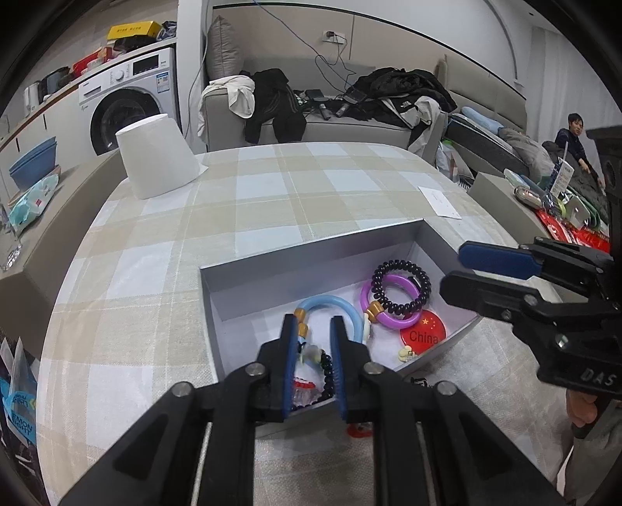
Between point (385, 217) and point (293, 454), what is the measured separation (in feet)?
0.908

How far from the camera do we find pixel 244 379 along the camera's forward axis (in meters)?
0.070

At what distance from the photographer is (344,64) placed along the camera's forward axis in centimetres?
122.7

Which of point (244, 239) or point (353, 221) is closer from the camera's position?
point (244, 239)

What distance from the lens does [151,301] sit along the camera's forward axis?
183mm

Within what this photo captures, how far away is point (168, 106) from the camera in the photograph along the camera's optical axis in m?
0.847

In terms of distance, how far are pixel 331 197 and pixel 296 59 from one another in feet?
4.918

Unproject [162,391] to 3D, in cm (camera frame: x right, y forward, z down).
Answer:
(-10.8, 13.1, 9.1)

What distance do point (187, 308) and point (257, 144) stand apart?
100.2cm

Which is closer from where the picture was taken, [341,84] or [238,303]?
[238,303]

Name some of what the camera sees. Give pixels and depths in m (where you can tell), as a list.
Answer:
- pale blue bangle [330, 301]
- checked tabletop [271, 187]: 0.329 m
- upturned white lampshade-like cone [157, 156]: 0.273 m
- black spiral hair tie [402, 288]
- shallow grey box [311, 253]: 0.163 m
- purple bangle [391, 321]

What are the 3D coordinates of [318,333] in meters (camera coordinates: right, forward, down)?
(0.005, 0.177, 0.052)

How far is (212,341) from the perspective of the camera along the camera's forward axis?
0.110 meters

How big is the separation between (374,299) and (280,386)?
0.457 ft

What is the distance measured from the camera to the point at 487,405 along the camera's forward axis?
0.132 m

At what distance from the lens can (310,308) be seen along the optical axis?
0.186m

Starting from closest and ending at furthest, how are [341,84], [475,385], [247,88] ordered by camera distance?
1. [475,385]
2. [247,88]
3. [341,84]

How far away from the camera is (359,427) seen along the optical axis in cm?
12.5
